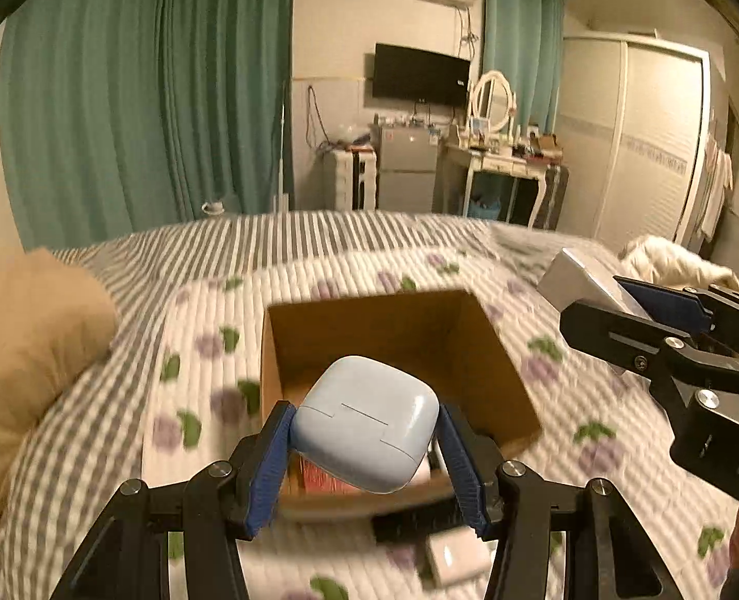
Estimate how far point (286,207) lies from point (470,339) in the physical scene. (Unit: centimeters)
215.6 centimeters

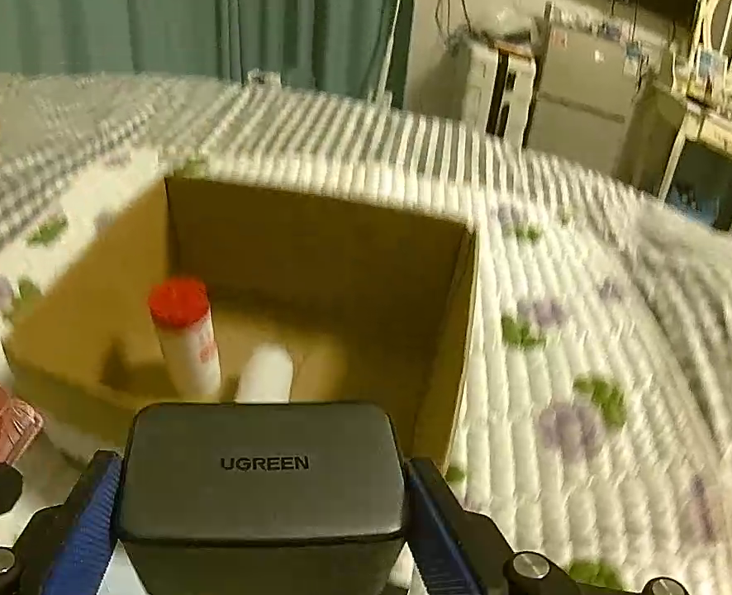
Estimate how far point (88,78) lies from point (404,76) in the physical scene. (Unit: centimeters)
175.8 centimeters

